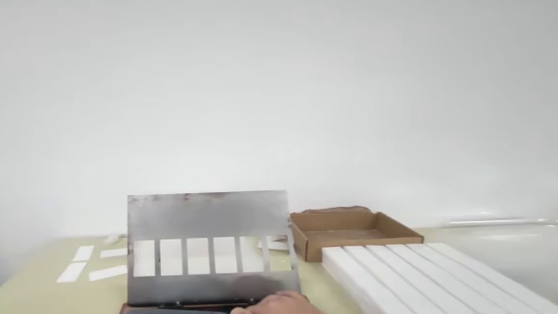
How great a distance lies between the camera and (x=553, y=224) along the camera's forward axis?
3.275 feet

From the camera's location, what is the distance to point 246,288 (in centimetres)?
50.2

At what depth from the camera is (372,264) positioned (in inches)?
24.27

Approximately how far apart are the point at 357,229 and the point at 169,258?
1.833 ft

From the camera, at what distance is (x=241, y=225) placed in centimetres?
53.2

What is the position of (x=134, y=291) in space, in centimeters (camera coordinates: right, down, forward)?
(-23.4, 29.8, 45.6)

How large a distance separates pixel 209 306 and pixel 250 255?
0.126 m

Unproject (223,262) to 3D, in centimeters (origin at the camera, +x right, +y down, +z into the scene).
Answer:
(-9.2, 23.9, 50.7)

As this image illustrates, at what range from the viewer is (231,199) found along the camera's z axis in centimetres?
53.7

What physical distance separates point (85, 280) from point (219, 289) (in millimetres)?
288

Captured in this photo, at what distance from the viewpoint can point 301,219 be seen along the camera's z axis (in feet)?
2.647

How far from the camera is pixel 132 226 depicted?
49.0 cm

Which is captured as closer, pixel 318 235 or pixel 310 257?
pixel 310 257

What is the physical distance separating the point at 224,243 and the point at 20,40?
0.847 m

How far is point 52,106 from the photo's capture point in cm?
76.1

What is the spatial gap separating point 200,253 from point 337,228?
0.443 metres

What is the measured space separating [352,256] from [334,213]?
0.688ft

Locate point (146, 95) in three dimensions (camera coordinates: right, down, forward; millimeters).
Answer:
(-469, -297, 1043)

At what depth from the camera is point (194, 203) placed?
0.522m
